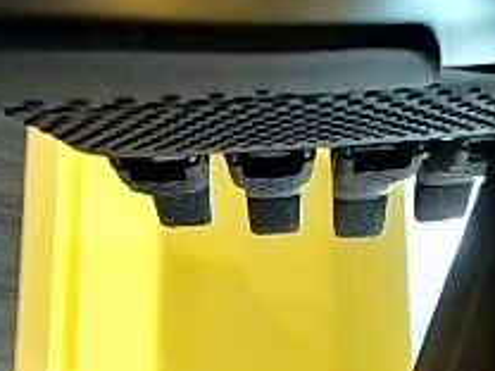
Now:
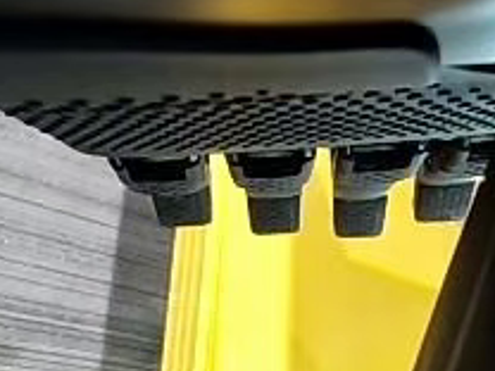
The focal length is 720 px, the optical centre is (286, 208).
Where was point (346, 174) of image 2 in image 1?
on the gripper
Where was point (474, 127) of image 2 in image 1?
on the gripper
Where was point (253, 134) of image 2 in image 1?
on the gripper
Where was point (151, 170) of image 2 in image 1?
on the gripper
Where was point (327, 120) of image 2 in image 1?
on the gripper
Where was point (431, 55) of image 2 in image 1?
on the gripper
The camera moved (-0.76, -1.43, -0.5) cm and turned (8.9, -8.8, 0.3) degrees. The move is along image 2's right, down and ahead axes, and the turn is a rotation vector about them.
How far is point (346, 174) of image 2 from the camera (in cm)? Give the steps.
Same point in image 1: it moves with the camera, so can't triangulate
Depth ≈ 13.8 cm
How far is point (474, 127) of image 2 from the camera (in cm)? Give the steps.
Same point in image 1: it moves with the camera, so can't triangulate
Depth ≈ 8.7 cm
